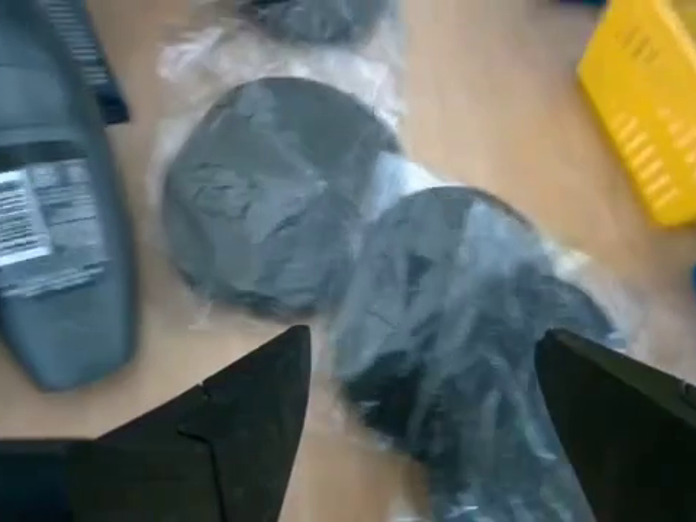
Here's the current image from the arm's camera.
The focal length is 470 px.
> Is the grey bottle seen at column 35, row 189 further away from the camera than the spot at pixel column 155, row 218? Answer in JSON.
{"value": false}
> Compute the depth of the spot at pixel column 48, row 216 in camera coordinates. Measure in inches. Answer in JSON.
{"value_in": 4.9}
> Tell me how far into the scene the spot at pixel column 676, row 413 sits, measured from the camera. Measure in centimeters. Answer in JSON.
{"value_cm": 6.1}
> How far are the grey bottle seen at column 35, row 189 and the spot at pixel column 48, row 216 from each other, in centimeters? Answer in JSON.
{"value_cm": 0.8}
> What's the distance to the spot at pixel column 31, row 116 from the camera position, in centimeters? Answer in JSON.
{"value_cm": 13.0}
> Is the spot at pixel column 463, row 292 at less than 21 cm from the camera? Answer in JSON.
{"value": true}
